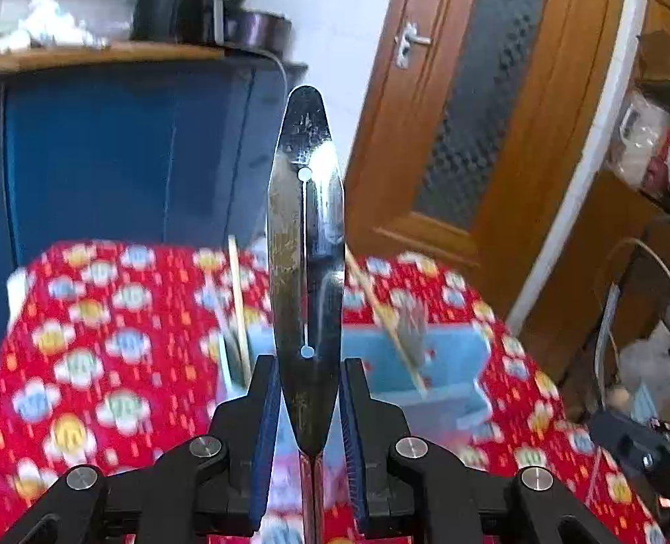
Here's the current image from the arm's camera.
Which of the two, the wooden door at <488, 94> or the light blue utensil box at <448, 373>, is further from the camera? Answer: The farther one is the wooden door.
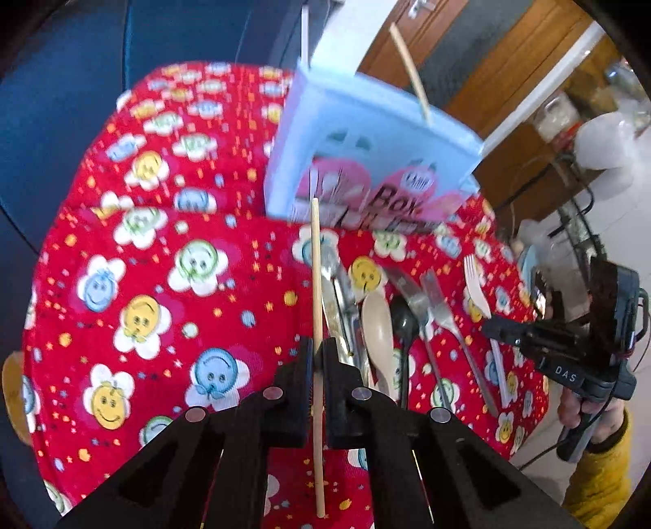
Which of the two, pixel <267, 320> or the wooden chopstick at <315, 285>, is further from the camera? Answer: The farther one is pixel <267, 320>.
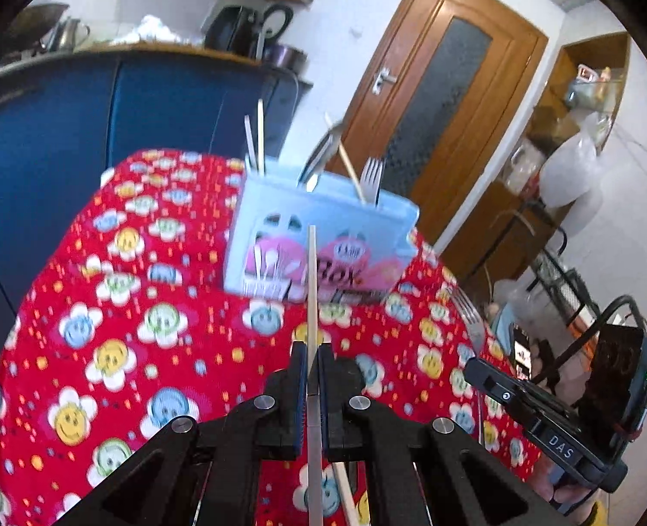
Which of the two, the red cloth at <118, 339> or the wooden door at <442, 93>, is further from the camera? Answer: The farther one is the wooden door.
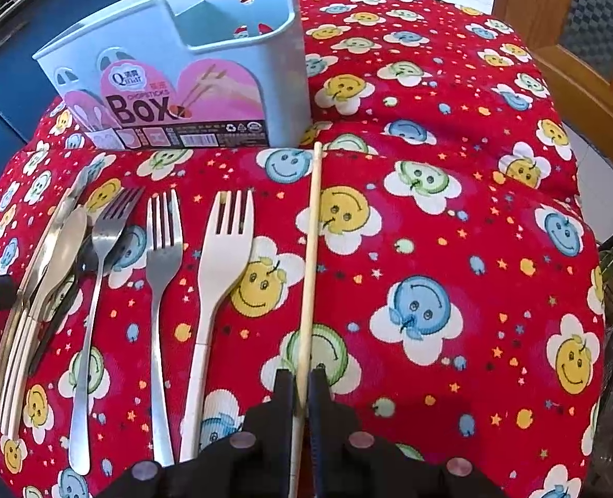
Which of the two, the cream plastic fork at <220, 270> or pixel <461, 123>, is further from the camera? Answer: The farther one is pixel <461, 123>.
